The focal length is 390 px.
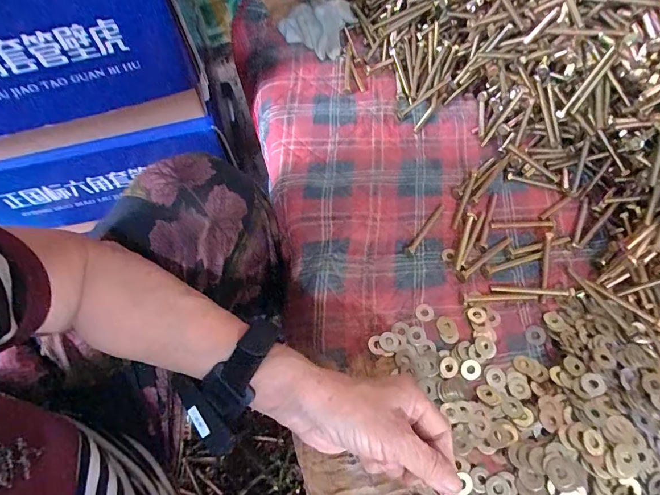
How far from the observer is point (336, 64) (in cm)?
57.2

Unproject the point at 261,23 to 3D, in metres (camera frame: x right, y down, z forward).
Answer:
(-0.113, -0.368, 0.639)

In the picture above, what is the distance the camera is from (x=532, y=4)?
47.7cm

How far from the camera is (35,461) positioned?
0.224 m

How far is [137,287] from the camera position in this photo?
0.285 meters

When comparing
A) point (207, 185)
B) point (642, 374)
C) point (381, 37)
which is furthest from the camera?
point (381, 37)

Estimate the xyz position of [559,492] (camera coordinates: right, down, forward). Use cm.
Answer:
(18.6, 20.0, 32.1)

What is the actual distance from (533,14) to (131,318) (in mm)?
553

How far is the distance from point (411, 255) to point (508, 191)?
164 mm

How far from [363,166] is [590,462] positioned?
0.373 m

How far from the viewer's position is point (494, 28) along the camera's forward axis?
494 millimetres

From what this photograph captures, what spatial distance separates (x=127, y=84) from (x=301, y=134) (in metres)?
0.233

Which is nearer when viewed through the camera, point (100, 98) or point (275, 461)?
point (100, 98)

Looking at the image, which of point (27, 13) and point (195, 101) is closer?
point (27, 13)

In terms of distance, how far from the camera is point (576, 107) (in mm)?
468

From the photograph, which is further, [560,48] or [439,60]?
[439,60]

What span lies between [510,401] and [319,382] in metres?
0.212

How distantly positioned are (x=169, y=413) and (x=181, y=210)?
20.3cm

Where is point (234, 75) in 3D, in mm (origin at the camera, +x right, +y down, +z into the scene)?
(-277, -494, 1116)

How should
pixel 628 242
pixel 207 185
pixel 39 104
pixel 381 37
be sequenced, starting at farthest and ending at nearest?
1. pixel 381 37
2. pixel 39 104
3. pixel 628 242
4. pixel 207 185

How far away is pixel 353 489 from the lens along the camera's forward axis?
0.334 m

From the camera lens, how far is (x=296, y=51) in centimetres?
60.7

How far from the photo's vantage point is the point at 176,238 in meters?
0.326
